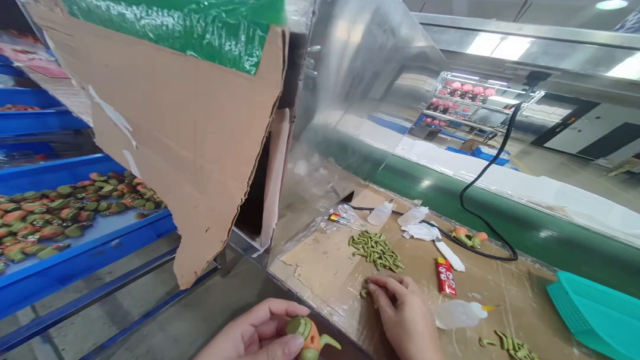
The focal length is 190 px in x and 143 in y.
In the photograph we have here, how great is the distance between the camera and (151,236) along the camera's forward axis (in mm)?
474

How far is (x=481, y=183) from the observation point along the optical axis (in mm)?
850

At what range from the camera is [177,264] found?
77.0 centimetres

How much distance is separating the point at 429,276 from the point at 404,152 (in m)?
0.77

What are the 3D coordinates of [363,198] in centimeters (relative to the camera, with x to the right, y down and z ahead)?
(12.5, 6.8, 53.1)

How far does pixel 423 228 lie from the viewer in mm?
451

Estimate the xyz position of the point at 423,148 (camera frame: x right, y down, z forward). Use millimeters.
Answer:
(584, -238, 1035)

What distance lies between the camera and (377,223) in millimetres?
447

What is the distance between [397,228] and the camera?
459 mm

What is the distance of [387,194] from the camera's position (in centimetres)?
57.1

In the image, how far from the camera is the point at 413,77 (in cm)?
51.4

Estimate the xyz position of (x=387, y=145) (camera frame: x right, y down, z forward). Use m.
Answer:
(0.360, -0.247, 0.986)

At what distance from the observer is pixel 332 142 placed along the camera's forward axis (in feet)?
1.85
